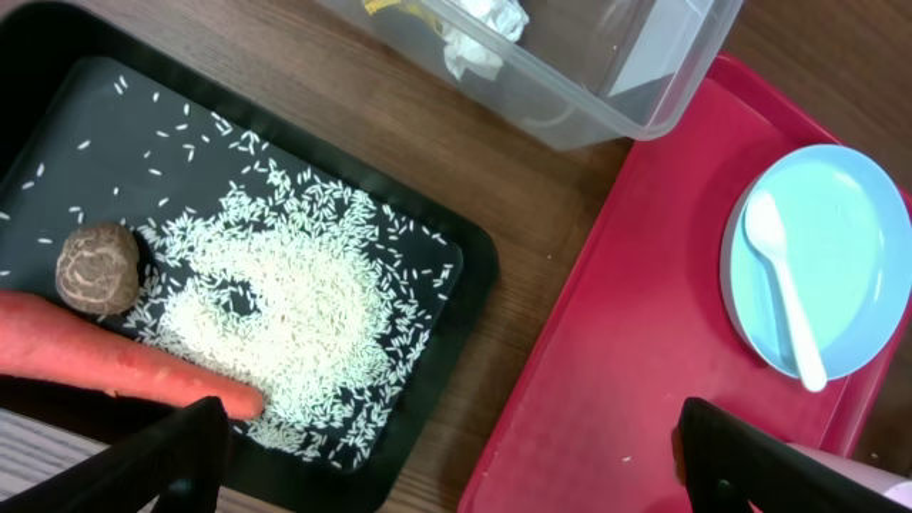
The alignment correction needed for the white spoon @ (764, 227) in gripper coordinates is 0.240m right and 0.064m down.
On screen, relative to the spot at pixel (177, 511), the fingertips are higher.
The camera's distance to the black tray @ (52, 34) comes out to 0.231m.
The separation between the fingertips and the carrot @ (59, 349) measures 0.235m.
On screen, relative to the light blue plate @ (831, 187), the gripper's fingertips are lower.
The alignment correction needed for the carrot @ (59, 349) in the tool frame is 0.195m left and 0.068m down.
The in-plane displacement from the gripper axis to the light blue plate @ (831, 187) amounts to 0.311m right and 0.042m down.
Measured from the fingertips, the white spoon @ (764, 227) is 0.361m away.
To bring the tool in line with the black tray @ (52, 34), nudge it left.
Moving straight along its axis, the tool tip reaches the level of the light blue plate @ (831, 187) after 0.296m.
